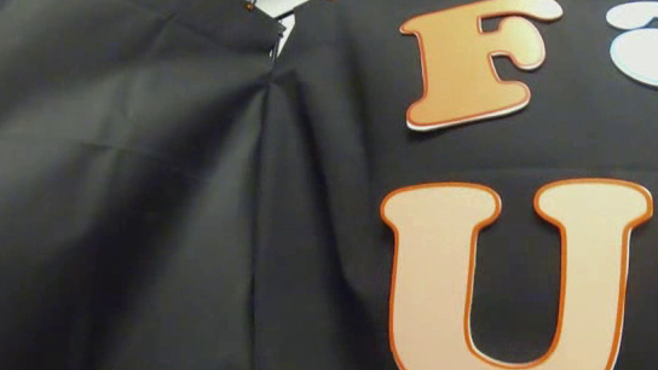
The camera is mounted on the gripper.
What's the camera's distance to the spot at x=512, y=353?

15.5in

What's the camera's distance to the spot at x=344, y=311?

23.4in

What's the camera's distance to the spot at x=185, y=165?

26.7in

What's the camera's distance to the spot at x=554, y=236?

16.5in

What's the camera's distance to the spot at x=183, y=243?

24.7in

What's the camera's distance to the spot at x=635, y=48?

16.8in

